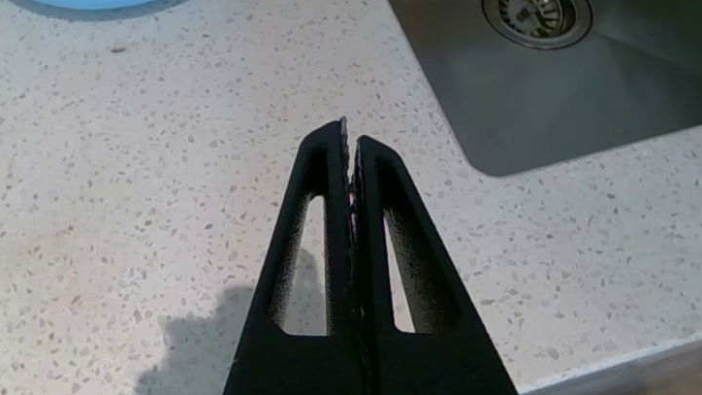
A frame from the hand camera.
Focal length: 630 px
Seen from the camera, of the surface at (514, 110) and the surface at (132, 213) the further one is the surface at (514, 110).
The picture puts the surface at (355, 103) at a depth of 35 centimeters.
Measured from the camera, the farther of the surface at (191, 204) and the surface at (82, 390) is the surface at (191, 204).
